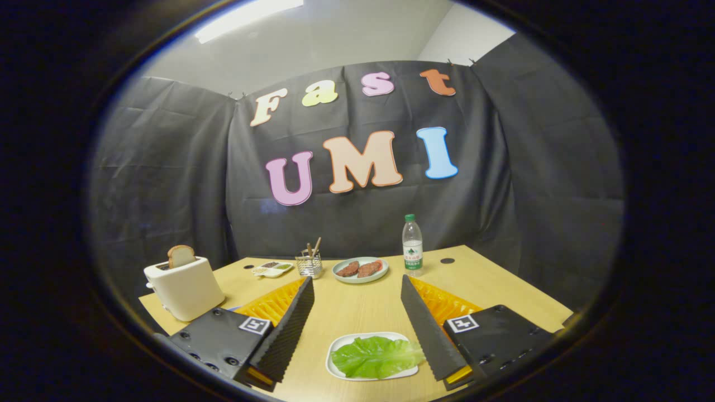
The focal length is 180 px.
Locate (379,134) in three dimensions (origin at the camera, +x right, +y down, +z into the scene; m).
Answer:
(0.091, -0.444, 0.895)

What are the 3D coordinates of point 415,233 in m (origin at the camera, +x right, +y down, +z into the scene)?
(0.168, 0.090, 0.555)

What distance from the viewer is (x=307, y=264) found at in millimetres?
633

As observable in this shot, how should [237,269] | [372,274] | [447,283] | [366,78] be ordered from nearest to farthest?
[447,283], [372,274], [237,269], [366,78]

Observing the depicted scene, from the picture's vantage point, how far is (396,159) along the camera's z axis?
34.96 inches

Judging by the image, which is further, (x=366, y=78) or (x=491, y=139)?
(x=366, y=78)

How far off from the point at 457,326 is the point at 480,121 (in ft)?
3.67

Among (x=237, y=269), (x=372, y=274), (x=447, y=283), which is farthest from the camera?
(x=237, y=269)

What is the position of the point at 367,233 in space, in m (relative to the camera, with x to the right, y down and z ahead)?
(0.028, 0.149, 0.920)

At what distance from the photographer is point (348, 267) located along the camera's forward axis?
2.192ft

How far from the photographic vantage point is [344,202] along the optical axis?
3.056 ft

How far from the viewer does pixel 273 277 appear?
2.095ft

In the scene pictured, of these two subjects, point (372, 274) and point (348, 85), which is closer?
point (372, 274)

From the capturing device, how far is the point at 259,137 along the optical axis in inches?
39.42

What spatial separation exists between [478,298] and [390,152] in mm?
823

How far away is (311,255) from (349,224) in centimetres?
34.6

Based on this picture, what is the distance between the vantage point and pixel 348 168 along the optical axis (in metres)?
0.92

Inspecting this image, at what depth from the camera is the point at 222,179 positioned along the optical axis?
3.083 ft

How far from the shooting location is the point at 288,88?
974 mm

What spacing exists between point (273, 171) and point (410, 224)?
858mm

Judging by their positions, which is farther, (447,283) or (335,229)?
(335,229)

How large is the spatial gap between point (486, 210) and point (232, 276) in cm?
130.2

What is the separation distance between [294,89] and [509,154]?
1.47 meters
